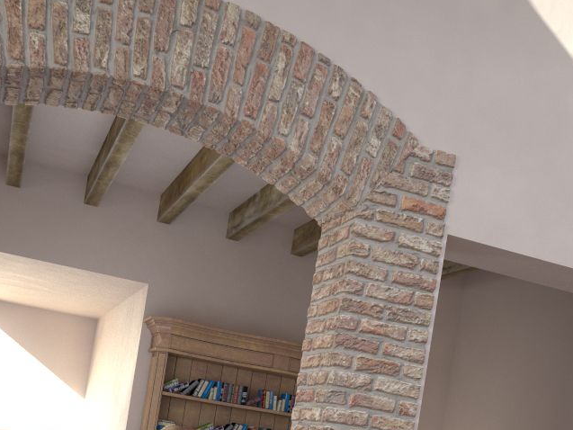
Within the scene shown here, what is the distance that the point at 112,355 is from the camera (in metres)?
7.17

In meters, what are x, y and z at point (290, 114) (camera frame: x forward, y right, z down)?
(3.52, 0.02, -0.39)

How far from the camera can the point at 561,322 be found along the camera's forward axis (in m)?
5.71

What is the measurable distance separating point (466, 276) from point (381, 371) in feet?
12.5

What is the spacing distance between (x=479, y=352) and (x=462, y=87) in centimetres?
324

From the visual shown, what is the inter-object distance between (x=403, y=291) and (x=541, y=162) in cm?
94

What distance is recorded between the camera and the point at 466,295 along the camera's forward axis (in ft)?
22.9

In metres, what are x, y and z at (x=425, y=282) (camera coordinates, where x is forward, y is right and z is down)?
(3.59, 0.60, 0.28)

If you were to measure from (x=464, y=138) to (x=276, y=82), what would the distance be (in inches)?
35.0

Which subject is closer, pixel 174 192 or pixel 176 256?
pixel 174 192

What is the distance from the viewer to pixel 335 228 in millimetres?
3737

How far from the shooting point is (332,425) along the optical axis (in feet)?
10.9

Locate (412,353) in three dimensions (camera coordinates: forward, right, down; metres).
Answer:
(3.50, 0.55, 0.58)

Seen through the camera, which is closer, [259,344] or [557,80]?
[557,80]

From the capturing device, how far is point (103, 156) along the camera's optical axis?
17.0 ft

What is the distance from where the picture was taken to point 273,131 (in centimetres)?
349

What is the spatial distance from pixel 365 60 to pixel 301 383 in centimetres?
139

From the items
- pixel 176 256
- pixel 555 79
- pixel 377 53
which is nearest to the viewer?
pixel 377 53

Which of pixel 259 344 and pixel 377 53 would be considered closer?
pixel 377 53

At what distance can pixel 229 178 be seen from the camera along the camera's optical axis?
18.6 feet

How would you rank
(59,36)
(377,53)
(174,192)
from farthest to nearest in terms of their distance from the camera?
(174,192), (377,53), (59,36)

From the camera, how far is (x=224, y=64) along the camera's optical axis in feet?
11.4

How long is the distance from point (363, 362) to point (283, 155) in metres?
0.92
